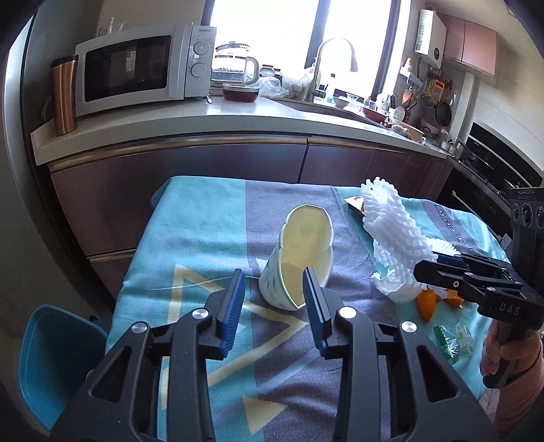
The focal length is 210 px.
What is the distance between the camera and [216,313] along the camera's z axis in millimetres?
82

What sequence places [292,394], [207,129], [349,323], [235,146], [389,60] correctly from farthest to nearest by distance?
[389,60] > [235,146] > [207,129] > [292,394] > [349,323]

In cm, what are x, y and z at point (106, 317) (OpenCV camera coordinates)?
(-63.0, 36.8, 53.9)

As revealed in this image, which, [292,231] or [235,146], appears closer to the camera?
[292,231]

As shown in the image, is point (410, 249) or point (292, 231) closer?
point (410, 249)

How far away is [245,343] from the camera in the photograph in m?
0.156

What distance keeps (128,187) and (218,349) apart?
494mm

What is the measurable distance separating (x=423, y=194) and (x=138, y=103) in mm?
1750

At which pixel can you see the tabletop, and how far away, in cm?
(204,221), 26.2 cm

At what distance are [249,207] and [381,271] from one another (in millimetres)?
207

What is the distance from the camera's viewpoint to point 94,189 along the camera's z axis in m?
0.364

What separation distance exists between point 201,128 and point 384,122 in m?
1.070

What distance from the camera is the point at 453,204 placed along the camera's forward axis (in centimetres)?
117.3

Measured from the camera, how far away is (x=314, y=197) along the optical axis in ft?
1.164

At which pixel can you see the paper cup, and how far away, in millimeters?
(299,258), 194 millimeters

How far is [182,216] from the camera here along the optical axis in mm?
261

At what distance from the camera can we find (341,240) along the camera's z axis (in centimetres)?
28.4

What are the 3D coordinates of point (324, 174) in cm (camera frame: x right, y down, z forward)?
(17.2, -15.3, 68.1)

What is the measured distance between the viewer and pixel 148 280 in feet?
0.583
